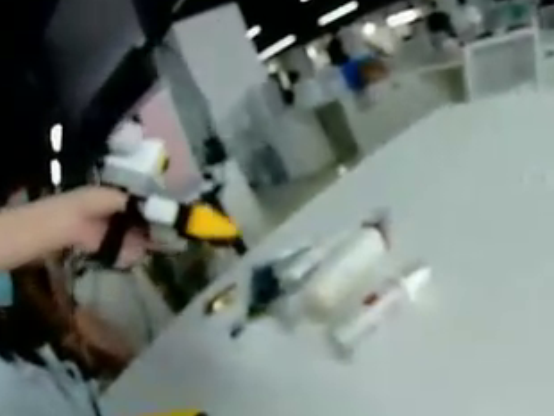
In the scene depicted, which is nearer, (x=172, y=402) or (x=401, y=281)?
(x=401, y=281)

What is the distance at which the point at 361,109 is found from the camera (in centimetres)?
296.0

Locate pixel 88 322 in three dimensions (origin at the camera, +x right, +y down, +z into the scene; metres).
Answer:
(-0.976, 0.502, 1.663)

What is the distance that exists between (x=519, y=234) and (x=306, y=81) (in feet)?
11.372

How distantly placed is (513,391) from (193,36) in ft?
16.811

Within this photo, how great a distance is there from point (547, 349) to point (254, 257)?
530mm

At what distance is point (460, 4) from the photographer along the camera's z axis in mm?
4275

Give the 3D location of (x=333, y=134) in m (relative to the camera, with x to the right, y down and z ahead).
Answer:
(0.580, -0.789, 4.030)

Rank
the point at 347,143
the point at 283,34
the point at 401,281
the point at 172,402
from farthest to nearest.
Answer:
the point at 283,34, the point at 347,143, the point at 172,402, the point at 401,281

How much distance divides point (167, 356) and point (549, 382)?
0.501 m

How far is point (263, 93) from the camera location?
4.119 metres

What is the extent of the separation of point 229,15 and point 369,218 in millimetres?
5099

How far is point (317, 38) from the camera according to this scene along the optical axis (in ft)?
17.694

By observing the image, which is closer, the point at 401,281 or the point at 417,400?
the point at 417,400

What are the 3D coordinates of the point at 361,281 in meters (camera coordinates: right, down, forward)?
(0.098, 0.086, 0.431)

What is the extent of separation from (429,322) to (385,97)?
2705 millimetres

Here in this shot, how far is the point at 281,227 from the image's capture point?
761 mm

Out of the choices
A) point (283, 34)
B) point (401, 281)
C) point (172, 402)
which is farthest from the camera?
point (283, 34)

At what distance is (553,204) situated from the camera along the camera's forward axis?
35.6 centimetres

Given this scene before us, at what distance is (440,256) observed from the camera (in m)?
0.389

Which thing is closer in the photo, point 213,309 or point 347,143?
point 213,309

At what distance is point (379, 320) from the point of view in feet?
1.093

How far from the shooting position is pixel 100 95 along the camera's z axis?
2.560 ft
